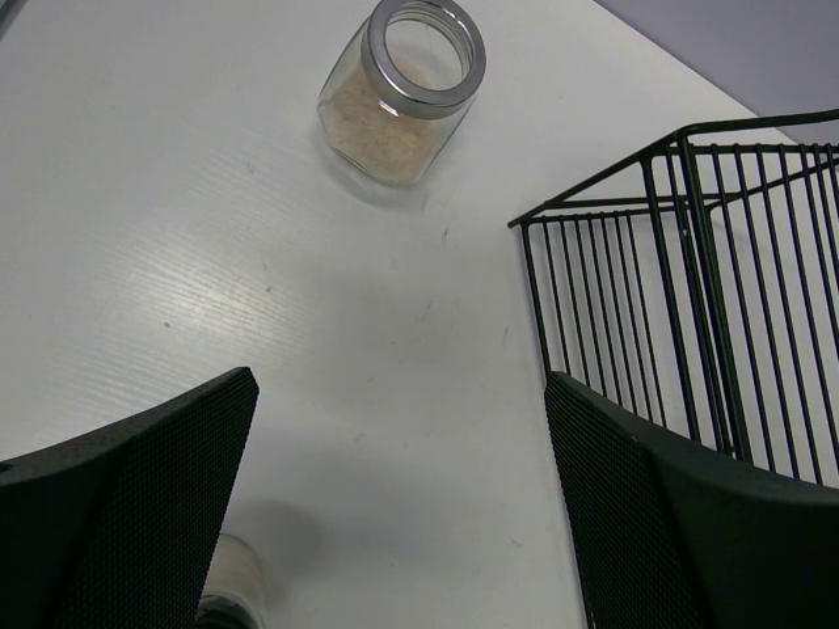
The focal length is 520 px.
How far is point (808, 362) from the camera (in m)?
0.486
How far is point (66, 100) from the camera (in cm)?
30.3
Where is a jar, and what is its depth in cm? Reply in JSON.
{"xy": [400, 88], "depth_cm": 26.4}
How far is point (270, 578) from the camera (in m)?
0.315
